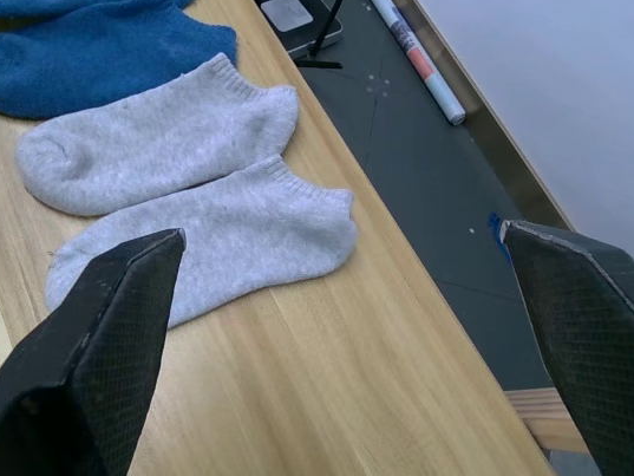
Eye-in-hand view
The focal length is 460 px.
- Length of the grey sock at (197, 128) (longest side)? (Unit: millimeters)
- Somewhere around 198 mm.
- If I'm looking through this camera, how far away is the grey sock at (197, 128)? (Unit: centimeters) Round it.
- Estimated at 34 cm.
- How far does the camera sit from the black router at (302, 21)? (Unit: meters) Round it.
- Maybe 1.18 m.
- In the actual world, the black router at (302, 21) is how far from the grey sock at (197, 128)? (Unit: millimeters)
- The distance is about 928 mm.
